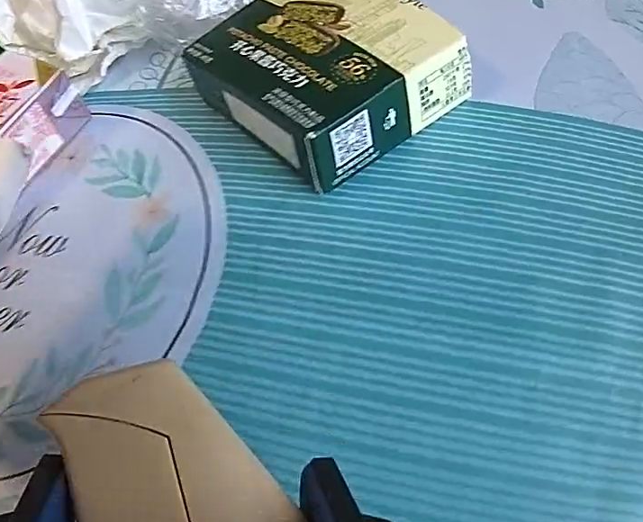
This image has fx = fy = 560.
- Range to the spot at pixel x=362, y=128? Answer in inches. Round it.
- approximately 8 inches
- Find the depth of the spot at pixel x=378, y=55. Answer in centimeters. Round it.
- approximately 21 centimeters
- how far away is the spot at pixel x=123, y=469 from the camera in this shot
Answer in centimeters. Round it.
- approximately 10 centimeters
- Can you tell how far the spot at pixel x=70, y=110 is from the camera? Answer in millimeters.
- approximately 252 millimeters
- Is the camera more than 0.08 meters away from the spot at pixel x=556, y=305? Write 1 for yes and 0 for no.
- 1
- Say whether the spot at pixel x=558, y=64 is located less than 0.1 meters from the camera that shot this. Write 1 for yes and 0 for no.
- 0
